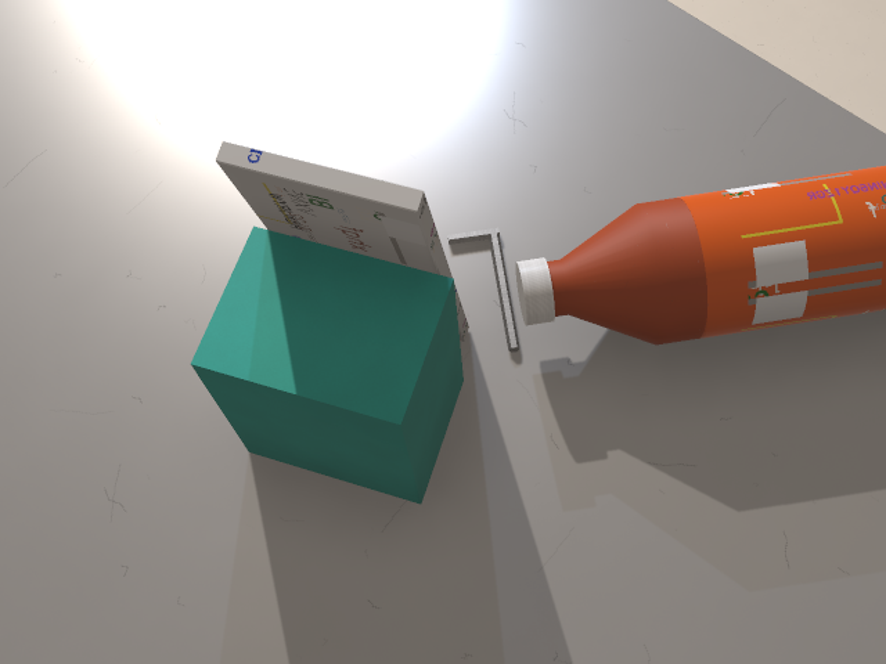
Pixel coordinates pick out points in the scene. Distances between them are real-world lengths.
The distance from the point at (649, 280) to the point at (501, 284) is 8.9 centimeters.
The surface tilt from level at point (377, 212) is 79°.
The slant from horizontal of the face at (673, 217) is 18°.
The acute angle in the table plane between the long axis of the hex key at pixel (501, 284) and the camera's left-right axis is 82°.
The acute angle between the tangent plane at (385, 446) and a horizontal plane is 90°.
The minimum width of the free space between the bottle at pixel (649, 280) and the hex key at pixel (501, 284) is 1.4 centimeters.
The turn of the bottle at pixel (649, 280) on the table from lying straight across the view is 8°.
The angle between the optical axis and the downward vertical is 26°.
